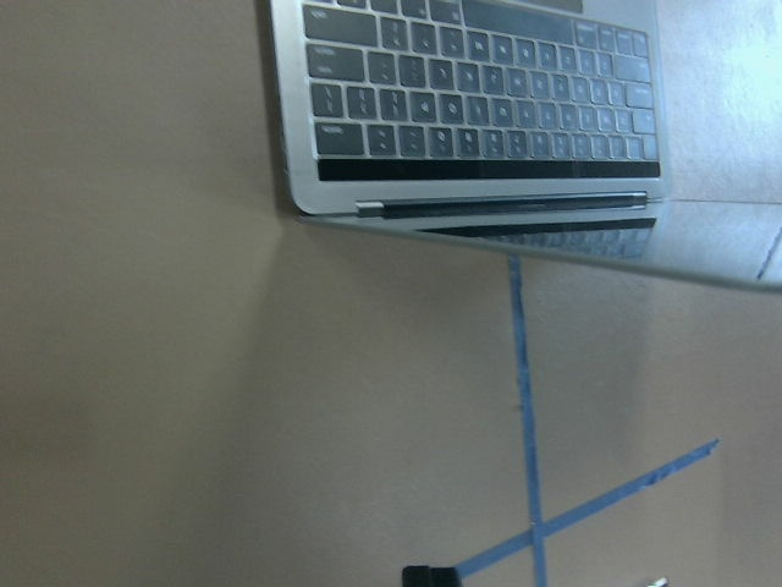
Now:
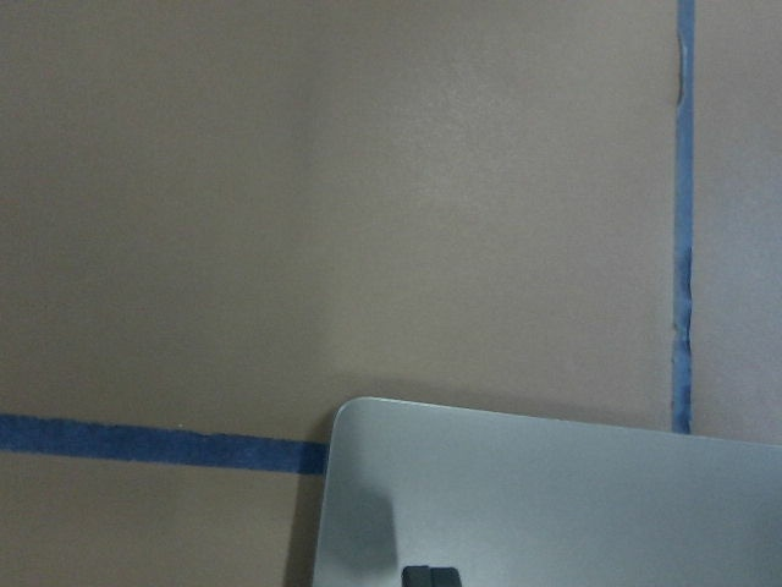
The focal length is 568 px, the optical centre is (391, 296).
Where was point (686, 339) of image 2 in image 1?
out of view
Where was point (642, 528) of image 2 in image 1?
out of view
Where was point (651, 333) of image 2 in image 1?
out of view
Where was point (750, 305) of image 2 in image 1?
out of view
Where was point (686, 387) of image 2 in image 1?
out of view
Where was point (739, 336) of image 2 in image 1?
out of view
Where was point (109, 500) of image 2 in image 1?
out of view
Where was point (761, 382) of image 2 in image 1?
out of view
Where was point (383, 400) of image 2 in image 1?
out of view
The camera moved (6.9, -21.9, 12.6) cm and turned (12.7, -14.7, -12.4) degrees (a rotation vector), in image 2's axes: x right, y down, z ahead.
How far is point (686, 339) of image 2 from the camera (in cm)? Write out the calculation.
Same point in image 1: out of view, so can't triangulate
Depth ~ 23.7 cm
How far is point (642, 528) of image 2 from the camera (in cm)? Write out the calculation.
Same point in image 1: out of view, so can't triangulate
Depth ~ 20.9 cm
